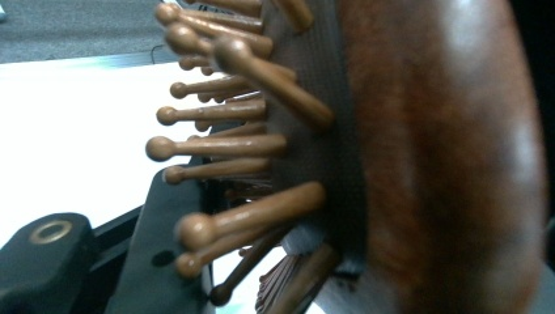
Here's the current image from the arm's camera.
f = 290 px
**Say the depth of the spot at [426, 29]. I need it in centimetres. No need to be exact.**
Its depth is about 5 cm.

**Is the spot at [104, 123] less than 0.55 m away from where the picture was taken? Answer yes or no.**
yes

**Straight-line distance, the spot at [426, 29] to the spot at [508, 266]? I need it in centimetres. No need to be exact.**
It comes to 4 cm.

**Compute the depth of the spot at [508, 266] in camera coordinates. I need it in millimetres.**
I'd estimate 46 mm.

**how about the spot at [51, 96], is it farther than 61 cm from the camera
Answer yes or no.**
no

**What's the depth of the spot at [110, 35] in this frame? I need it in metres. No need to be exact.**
Depth: 1.30 m.

